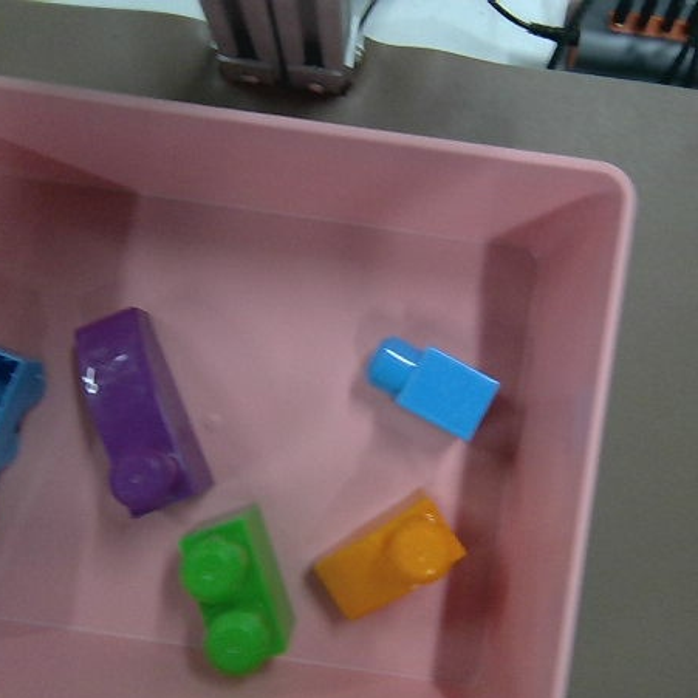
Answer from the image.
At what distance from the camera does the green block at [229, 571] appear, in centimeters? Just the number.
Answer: 30.0
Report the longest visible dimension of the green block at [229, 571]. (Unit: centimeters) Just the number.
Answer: 6.3
